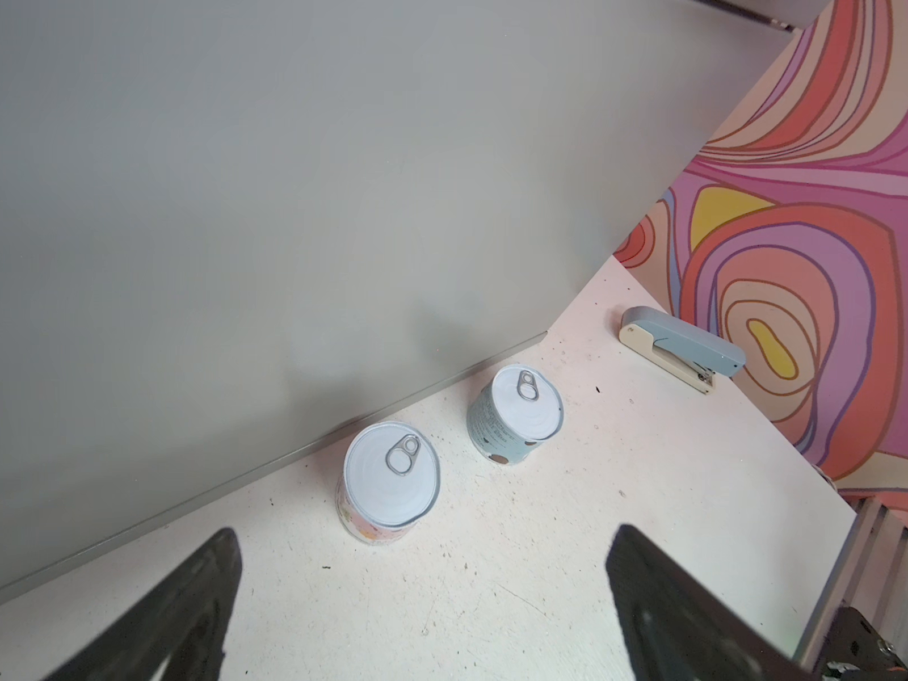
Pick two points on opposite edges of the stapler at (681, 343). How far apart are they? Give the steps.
Real size ≈ 6.6 cm
Opposite edges: (668, 370), (691, 324)
Size in pixels = √((691 − 668)² + (370 − 324)²) = 51 px
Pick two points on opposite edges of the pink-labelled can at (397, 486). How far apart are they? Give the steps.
Real size ≈ 7.2 cm
Opposite edges: (342, 472), (437, 496)
Size in pixels = √((437 − 342)² + (496 − 472)²) = 98 px
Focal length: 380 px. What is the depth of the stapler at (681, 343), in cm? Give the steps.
Distance from the camera = focal length × real size ÷ size in pixels = 380 × 6.6 ÷ 51 = 49.2 cm
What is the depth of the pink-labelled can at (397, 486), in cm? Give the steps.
Distance from the camera = focal length × real size ÷ size in pixels = 380 × 7.2 ÷ 98 = 27.9 cm
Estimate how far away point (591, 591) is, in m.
0.340
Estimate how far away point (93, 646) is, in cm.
6.4
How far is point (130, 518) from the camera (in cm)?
24.6
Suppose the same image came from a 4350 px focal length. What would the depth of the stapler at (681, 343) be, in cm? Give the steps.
Distance from the camera = focal length × real size ÷ size in pixels = 4350 × 6.6 ÷ 51 = 562.9 cm
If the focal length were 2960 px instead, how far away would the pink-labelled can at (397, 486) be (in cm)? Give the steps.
Distance from the camera = focal length × real size ÷ size in pixels = 2960 × 7.2 ÷ 98 = 217.5 cm
